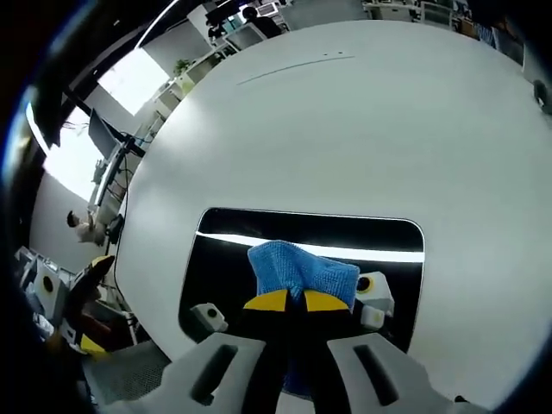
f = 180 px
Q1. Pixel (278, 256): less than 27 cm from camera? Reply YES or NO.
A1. YES

